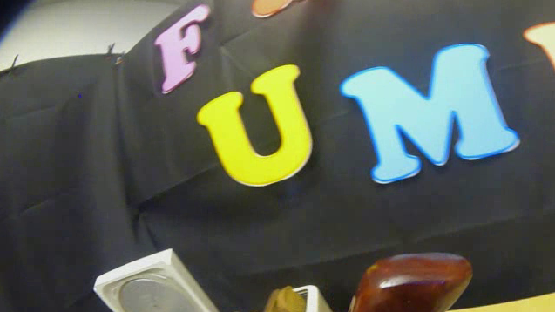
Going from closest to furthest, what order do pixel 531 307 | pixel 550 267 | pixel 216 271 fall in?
pixel 531 307 < pixel 550 267 < pixel 216 271

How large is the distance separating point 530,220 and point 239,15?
1.006 m

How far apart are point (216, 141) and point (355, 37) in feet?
1.583

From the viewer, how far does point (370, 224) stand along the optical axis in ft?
2.000

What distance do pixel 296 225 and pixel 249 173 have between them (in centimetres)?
20.1

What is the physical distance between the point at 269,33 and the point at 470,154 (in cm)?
61.8

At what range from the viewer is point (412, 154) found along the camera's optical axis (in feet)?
1.813

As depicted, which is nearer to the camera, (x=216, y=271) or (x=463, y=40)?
(x=463, y=40)

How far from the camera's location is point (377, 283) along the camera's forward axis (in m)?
0.056

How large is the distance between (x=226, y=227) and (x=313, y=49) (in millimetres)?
619

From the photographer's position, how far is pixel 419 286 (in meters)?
0.051

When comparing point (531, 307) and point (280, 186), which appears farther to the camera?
point (280, 186)

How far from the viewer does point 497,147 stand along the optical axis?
0.450 meters

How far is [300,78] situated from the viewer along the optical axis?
673mm

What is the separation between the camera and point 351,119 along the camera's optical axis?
24.32 inches

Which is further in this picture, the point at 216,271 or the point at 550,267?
the point at 216,271

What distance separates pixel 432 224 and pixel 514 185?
8.54 inches

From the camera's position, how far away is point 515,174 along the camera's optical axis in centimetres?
42.6

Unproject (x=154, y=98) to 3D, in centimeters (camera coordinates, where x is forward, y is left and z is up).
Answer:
(94.2, 46.5, 25.5)

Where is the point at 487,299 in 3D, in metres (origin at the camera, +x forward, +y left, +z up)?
(0.445, -0.493, -0.386)

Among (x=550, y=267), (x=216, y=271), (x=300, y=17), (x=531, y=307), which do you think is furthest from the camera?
(x=216, y=271)

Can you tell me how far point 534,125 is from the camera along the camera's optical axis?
1.300ft

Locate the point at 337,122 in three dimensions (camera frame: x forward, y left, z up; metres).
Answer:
(0.635, -0.135, 0.090)
